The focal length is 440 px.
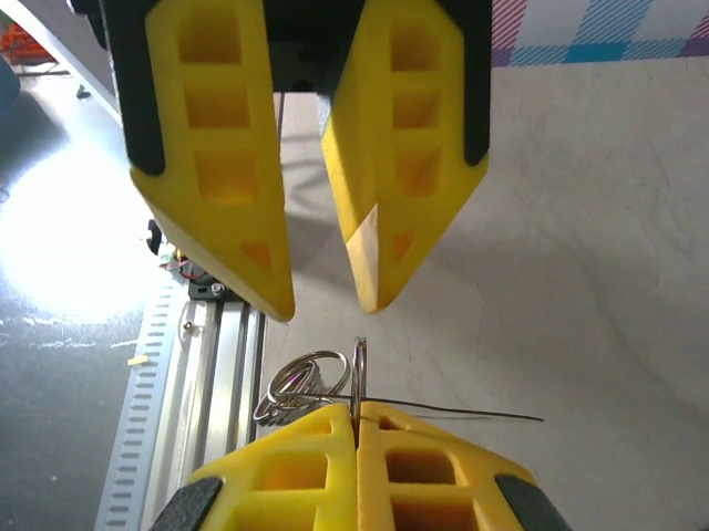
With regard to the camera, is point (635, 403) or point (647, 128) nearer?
point (635, 403)

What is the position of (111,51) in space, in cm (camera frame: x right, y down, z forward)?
(-4.0, -3.6, 7.2)

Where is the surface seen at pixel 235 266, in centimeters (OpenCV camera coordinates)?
(-2.1, 0.0, 8.1)

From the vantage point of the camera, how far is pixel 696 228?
0.489 metres

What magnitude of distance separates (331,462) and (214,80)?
68 mm

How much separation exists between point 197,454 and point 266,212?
39.7cm

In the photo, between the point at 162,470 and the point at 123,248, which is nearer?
the point at 162,470

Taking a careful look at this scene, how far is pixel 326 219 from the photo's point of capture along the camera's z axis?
521 millimetres

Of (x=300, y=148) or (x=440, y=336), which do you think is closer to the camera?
(x=440, y=336)

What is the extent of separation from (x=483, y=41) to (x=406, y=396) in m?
0.375

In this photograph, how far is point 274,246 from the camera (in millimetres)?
83

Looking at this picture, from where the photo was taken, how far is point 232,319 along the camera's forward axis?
1.539ft

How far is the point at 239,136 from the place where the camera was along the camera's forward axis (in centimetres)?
7.9

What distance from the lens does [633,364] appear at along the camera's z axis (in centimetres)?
42.3

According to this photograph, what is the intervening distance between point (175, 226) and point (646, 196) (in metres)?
0.586

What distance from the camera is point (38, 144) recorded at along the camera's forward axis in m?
0.608

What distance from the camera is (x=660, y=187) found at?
518 mm
